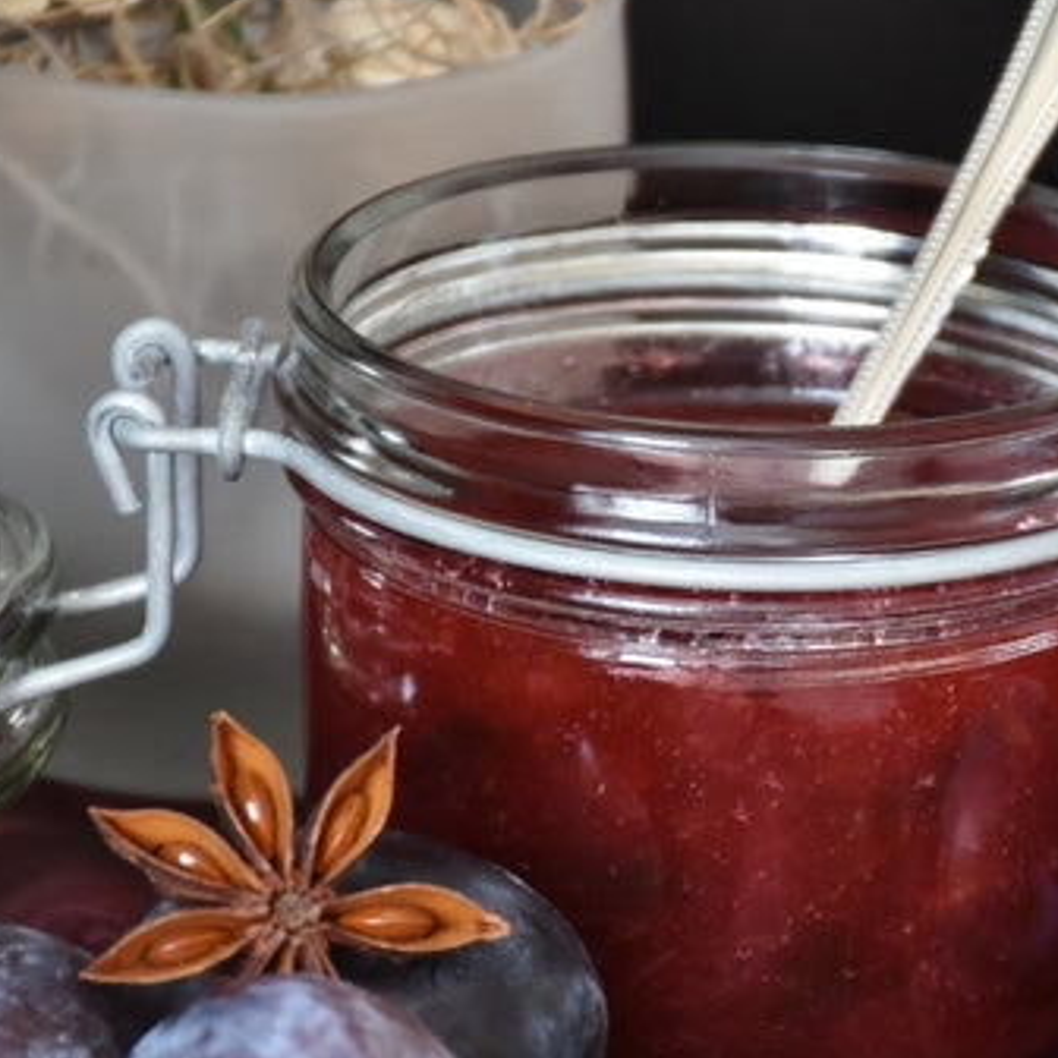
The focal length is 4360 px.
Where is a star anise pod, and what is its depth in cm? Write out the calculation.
Pixel: (275, 876)
Opposite edges: (105, 839), (505, 921)
Size in pixels = √((505 − 105)² + (921 − 839)²) = 408 px
True size ≈ 3.4 cm
Depth = focal length × true size / size in pixels = 4360 × 3.4 / 408 = 36.3 cm
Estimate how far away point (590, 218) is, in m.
0.43
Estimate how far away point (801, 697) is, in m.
0.37
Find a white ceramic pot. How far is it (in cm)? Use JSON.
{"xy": [193, 256], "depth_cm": 42.5}
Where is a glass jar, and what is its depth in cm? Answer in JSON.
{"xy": [760, 599], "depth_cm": 36.7}
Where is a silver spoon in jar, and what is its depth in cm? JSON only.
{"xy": [1053, 55], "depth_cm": 41.5}
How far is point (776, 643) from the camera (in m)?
0.37
